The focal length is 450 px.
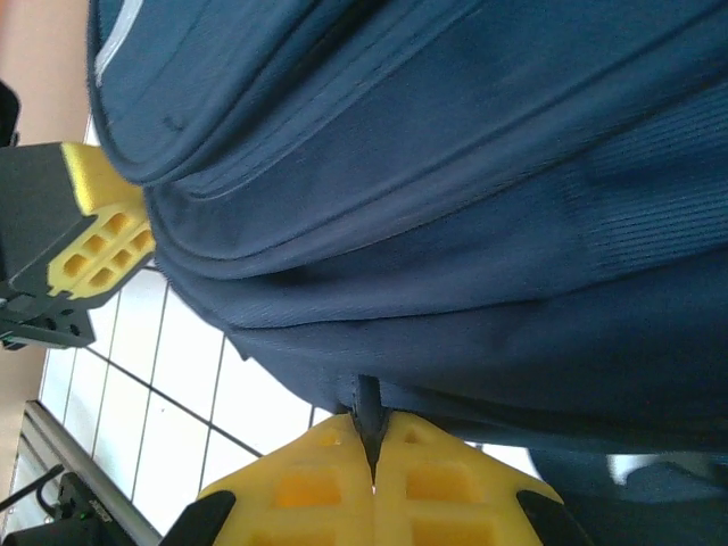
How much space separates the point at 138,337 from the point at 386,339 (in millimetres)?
391

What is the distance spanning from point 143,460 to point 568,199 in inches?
16.10

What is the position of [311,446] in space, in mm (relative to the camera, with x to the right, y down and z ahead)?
(-9, 29, 77)

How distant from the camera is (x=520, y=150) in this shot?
0.219 feet

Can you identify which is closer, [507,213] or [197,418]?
[507,213]

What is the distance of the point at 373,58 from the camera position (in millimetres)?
77

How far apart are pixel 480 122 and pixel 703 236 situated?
36 millimetres

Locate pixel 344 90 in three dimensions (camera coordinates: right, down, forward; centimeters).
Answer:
(-0.4, -3.5, 8.3)

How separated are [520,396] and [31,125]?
715 mm

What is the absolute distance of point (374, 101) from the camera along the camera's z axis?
0.265 ft

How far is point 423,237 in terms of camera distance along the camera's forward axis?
0.084 metres

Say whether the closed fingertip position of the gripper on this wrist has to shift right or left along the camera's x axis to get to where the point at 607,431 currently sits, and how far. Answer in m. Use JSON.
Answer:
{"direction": "right", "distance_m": 0.042}

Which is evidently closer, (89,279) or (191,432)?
(89,279)

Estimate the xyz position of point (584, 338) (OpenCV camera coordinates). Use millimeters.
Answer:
(37, 10, 75)

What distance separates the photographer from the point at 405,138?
0.078 m

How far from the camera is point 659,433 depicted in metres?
0.078

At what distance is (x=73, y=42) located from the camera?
604 millimetres

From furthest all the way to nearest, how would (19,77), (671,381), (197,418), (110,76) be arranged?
(19,77), (197,418), (110,76), (671,381)

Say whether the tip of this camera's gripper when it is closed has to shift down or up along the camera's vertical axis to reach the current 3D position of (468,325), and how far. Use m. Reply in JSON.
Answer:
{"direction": "up", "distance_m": 0.026}

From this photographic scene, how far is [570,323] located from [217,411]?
287 mm

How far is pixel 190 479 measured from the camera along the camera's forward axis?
0.325 metres

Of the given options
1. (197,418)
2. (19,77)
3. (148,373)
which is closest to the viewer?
(197,418)

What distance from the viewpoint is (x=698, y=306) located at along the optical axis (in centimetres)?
6.5

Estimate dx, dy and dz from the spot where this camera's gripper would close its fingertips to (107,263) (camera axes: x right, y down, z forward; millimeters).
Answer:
(-111, -41, 96)

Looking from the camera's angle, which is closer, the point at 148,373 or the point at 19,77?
the point at 148,373

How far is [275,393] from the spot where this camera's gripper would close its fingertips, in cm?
19.3

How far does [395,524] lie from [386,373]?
0.032m
